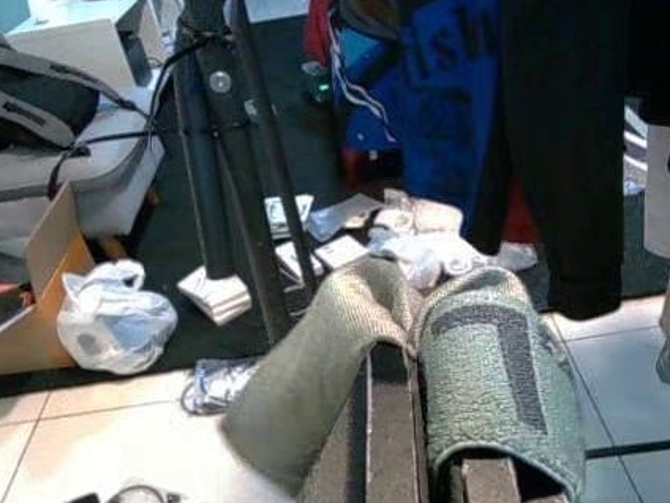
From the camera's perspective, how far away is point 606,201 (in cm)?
48.5

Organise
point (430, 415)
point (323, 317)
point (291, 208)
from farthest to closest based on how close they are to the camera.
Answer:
1. point (291, 208)
2. point (323, 317)
3. point (430, 415)

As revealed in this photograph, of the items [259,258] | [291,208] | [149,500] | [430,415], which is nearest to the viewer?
[430,415]

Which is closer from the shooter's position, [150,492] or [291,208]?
[291,208]

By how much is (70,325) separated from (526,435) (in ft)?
4.33

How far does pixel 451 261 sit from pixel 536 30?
994 millimetres

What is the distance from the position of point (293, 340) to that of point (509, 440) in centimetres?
5.4

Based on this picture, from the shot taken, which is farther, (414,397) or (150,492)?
(150,492)

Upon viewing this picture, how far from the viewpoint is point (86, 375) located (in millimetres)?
1360

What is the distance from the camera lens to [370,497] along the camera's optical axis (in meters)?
0.07

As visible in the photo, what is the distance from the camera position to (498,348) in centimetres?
8.2

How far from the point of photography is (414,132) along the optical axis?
570mm

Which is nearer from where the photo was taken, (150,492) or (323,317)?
(323,317)

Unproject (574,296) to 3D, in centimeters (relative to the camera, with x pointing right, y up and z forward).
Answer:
(20.2, -3.8, 53.0)

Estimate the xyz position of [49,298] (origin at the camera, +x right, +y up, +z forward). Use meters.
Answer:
(-0.550, -0.091, 1.272)

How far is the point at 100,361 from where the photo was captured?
131.1 centimetres

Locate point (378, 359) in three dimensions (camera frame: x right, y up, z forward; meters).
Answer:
(0.006, -0.015, 0.087)

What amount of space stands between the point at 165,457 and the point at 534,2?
1013mm

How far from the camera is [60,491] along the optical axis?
114.0 centimetres

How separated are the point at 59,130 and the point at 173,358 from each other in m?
0.54

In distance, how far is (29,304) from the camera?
1225mm

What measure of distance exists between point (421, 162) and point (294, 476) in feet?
1.60

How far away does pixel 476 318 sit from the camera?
0.09 meters
